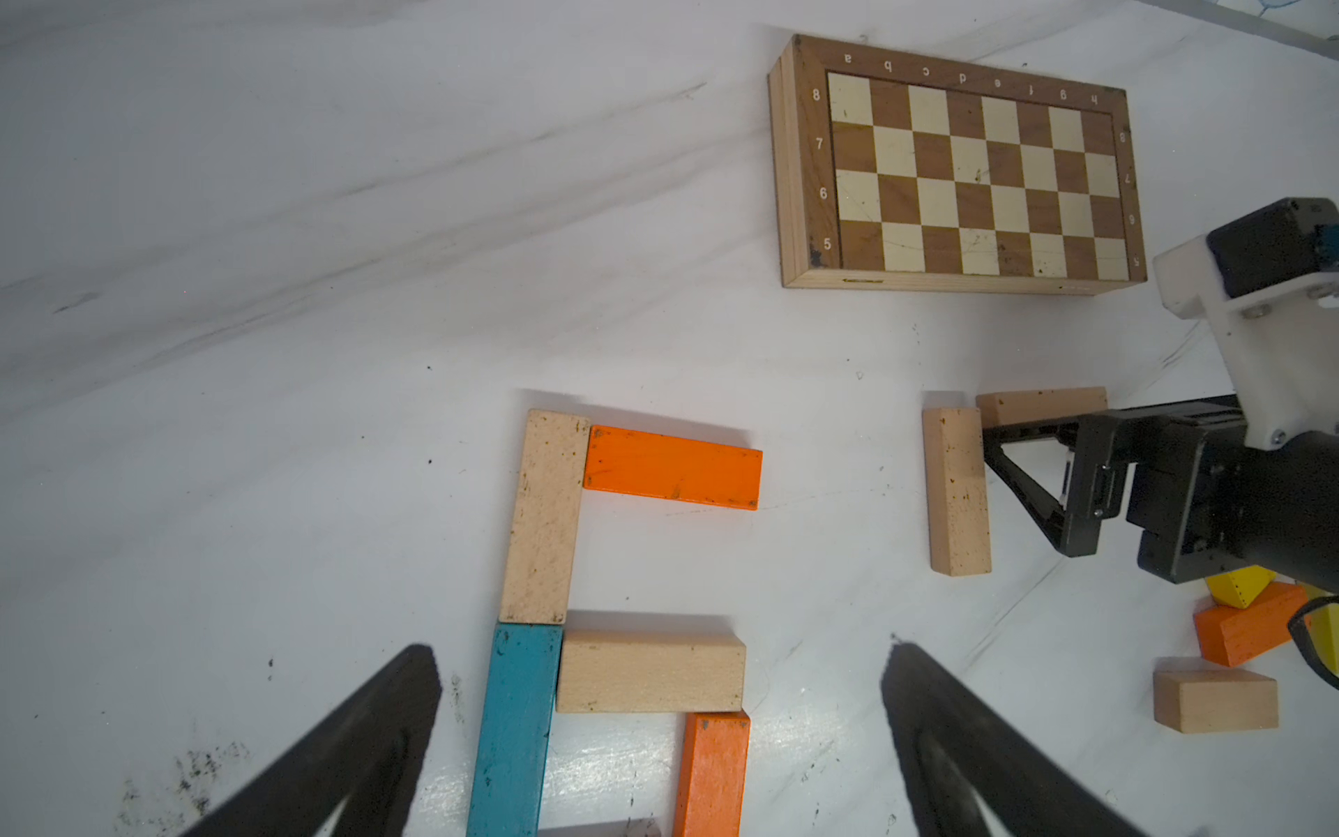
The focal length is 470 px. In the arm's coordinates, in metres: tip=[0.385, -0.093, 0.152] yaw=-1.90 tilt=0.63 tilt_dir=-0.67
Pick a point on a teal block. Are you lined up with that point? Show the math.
Teal block: at (527, 646)
Spot straight below the gripper: (595, 551)
Error right in the image ≈ -0.031 m
Error up in the image ≈ -0.035 m
Image right, in the arm's axes = (cos(yaw), sin(yaw)) = (cos(-1.90), sin(-1.90)) = (-0.323, -0.946)
Image up, in the arm's axes = (-sin(yaw), cos(yaw)) = (0.946, -0.323)
Move = error right × image right + error up × image up = -0.031 × (-0.323, -0.946) + (-0.035) × (0.946, -0.323) = (-0.023, 0.041) m
Goal = tip + move = (0.385, -0.093) + (-0.023, 0.041) = (0.362, -0.052) m
Distance to move = √((-0.023)² + 0.041²) = 0.047 m
Lined up (within 0.02 m)? 0.047 ≥ 0.02, so no
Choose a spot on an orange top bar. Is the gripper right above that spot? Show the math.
Orange top bar: at (639, 463)
Spot straight below the gripper: (595, 551)
Error right in the image ≈ 0.018 m
Error up in the image ≈ 0.041 m
Image right, in the arm's axes = (cos(yaw), sin(yaw)) = (cos(-1.90), sin(-1.90)) = (-0.323, -0.946)
Image up, in the arm's axes = (-sin(yaw), cos(yaw)) = (0.946, -0.323)
Move = error right × image right + error up × image up = 0.018 × (-0.323, -0.946) + 0.041 × (0.946, -0.323) = (0.033, -0.030) m
Goal = tip + move = (0.385, -0.093) + (0.033, -0.030) = (0.418, -0.123) m
Distance to move = √(0.033² + (-0.030)²) = 0.045 m
Lined up (within 0.02 m)? 0.045 ≥ 0.02, so no
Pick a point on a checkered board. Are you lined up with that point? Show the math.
Checkered board: at (955, 176)
Spot straight below the gripper: (595, 551)
Error right in the image ≈ 0.197 m
Error up in the image ≈ 0.192 m
Image right, in the arm's axes = (cos(yaw), sin(yaw)) = (cos(-1.90), sin(-1.90)) = (-0.323, -0.946)
Image up, in the arm's axes = (-sin(yaw), cos(yaw)) = (0.946, -0.323)
Move = error right × image right + error up × image up = 0.197 × (-0.323, -0.946) + 0.192 × (0.946, -0.323) = (0.118, -0.248) m
Goal = tip + move = (0.385, -0.093) + (0.118, -0.248) = (0.503, -0.341) m
Distance to move = √(0.118² + (-0.248)²) = 0.275 m
Lined up (within 0.02 m)? 0.275 ≥ 0.02, so no
